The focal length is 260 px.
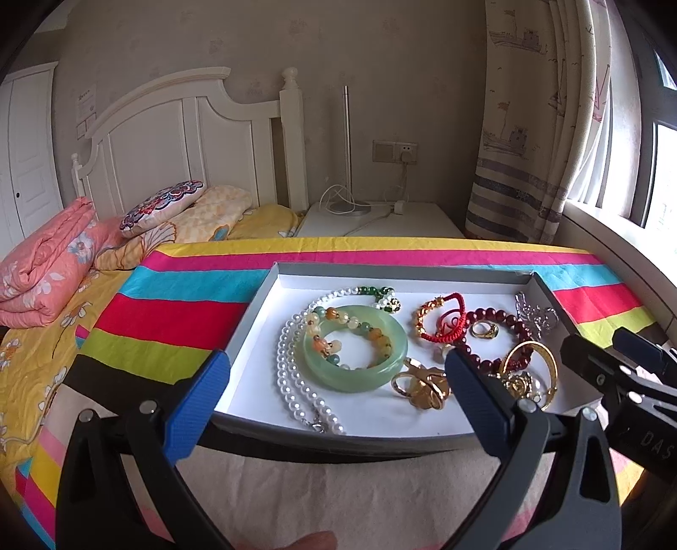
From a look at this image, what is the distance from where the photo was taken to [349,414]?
153 millimetres

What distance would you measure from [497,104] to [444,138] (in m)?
0.324

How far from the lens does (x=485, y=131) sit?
62.1cm

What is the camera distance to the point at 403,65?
0.702 m

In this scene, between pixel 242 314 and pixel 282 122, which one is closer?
pixel 242 314

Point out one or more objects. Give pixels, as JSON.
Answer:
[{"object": "green bangle", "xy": [356, 351]}]

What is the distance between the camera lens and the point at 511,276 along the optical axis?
0.238 meters

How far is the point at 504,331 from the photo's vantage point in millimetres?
203

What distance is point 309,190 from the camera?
0.996m

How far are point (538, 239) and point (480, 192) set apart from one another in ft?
0.857

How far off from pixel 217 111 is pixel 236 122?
10.4cm

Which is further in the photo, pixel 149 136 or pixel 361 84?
pixel 149 136

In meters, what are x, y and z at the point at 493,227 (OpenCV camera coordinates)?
(0.468, -0.153, 0.671)

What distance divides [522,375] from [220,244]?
1.351 ft

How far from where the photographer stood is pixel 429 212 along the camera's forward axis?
89.1 centimetres

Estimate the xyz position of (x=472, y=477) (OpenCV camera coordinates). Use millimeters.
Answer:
(81, 120, 106)

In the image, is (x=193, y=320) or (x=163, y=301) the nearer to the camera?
(x=193, y=320)

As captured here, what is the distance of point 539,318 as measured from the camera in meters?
0.195
